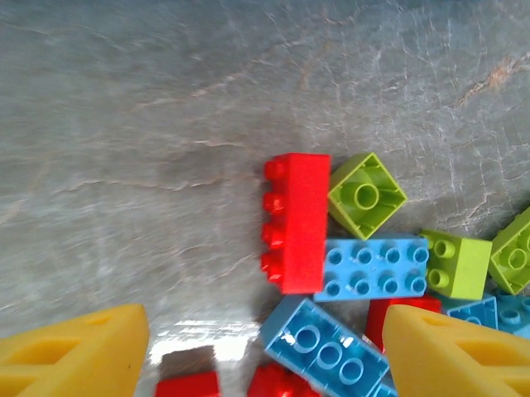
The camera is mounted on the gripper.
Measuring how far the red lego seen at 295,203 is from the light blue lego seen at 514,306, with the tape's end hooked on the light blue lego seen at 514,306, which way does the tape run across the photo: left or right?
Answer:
left
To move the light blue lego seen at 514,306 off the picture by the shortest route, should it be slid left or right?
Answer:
right
